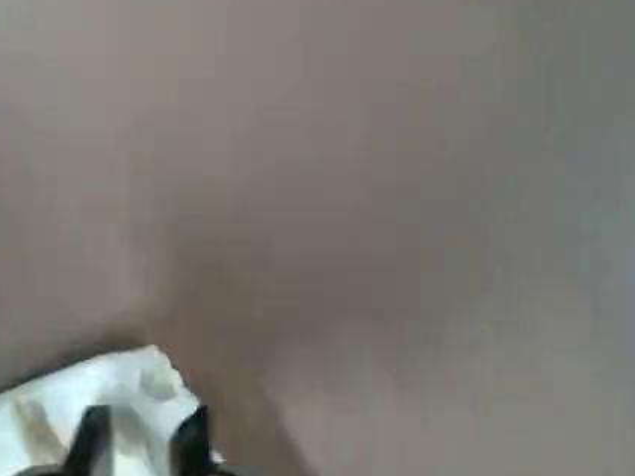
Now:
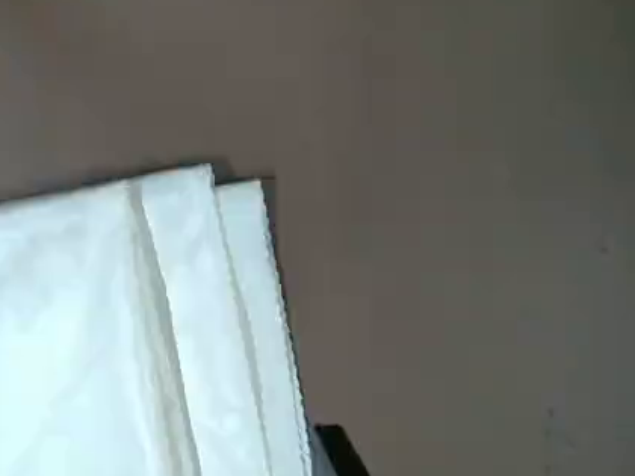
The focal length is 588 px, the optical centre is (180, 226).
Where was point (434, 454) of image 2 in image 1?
out of view
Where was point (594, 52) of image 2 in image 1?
out of view
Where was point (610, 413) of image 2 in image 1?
out of view
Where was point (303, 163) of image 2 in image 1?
[317, 289]
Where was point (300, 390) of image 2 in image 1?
out of view
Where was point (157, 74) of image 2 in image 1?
[43, 199]
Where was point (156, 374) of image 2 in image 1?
out of view
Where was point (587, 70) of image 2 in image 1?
out of view
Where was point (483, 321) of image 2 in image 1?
out of view
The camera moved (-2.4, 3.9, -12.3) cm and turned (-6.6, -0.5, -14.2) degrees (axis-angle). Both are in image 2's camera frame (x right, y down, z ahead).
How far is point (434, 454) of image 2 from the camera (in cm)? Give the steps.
Match in image 1: out of view, so can't triangulate
Estimated depth ≈ 28.9 cm
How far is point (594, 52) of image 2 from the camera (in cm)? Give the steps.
Match in image 1: out of view, so can't triangulate
Estimated depth ≈ 26.3 cm
